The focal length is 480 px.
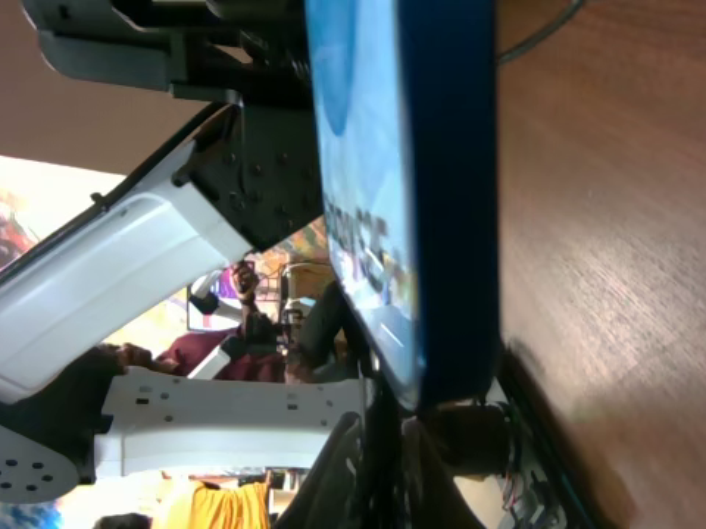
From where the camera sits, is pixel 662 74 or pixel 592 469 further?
pixel 592 469

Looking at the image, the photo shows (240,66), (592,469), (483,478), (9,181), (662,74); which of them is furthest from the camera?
(9,181)

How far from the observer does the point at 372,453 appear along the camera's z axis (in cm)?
7.8

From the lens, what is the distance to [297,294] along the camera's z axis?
2.428 meters

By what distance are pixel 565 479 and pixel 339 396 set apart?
20.1 cm

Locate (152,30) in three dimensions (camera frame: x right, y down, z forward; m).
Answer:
(-0.081, -0.095, 0.199)

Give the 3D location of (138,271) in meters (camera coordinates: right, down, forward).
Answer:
(-0.115, 0.004, 0.267)

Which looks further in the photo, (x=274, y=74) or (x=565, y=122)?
(x=565, y=122)

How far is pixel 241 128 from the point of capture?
227mm

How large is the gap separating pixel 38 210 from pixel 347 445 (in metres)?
2.752

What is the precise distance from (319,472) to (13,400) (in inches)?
12.09

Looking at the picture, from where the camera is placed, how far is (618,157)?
368 millimetres

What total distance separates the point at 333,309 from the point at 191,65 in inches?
64.09

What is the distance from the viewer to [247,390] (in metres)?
0.374

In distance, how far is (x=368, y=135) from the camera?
0.161ft

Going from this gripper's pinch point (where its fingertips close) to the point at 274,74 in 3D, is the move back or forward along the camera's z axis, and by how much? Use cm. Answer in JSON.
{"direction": "forward", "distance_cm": 12.9}

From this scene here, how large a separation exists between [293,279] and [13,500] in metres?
2.230

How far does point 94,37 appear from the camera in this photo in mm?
208

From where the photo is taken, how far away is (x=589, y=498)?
36.5 centimetres

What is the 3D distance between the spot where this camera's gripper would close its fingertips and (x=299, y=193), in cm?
16.7

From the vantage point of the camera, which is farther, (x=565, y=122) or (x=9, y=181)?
(x=9, y=181)

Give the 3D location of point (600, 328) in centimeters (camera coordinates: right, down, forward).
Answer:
(20.1, 5.2, 37.1)

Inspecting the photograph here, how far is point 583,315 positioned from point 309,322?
5.181 ft

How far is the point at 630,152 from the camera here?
0.356 meters

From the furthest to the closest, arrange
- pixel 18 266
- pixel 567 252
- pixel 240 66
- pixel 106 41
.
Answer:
pixel 567 252 > pixel 18 266 > pixel 240 66 > pixel 106 41

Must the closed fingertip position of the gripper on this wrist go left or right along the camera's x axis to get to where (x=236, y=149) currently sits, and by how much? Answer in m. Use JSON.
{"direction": "left", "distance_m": 0.062}

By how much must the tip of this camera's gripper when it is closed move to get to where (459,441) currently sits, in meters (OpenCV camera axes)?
(0.087, 0.122, 0.320)
